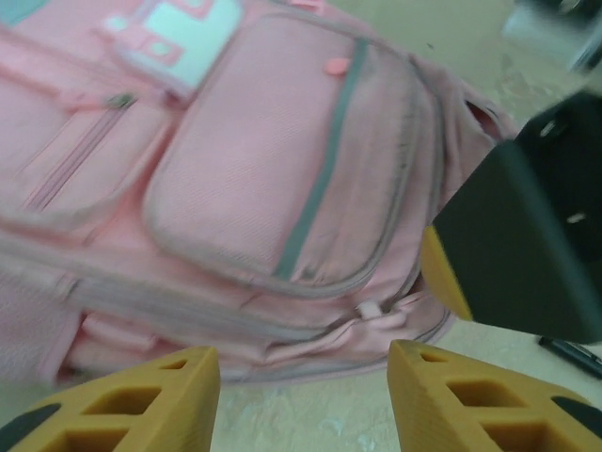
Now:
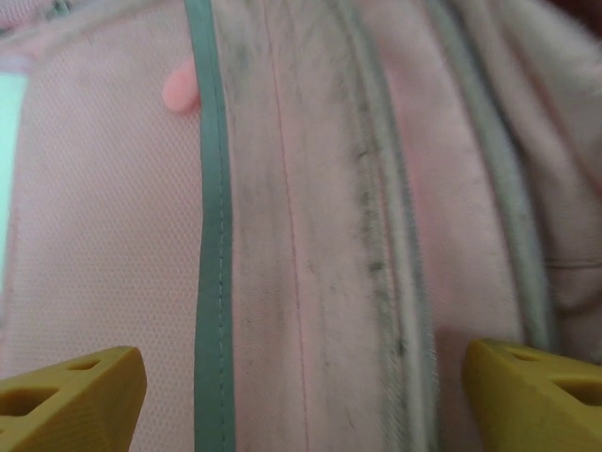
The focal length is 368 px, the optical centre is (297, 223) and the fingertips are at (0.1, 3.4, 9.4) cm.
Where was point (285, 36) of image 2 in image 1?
[390, 74]
